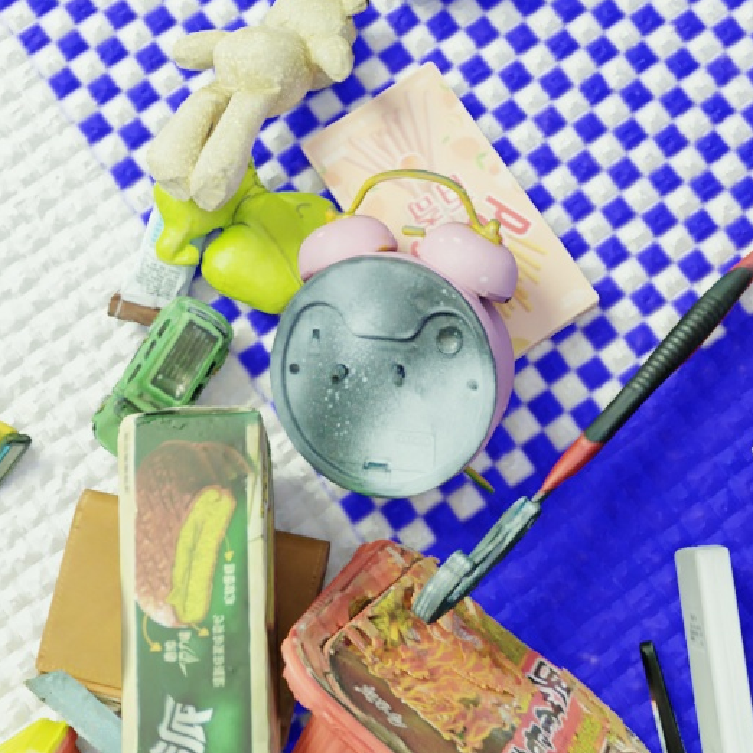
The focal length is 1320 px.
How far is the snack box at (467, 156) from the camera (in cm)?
69.5
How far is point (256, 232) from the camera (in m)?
0.669
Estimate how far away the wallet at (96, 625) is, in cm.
66.3
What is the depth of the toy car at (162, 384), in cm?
67.2
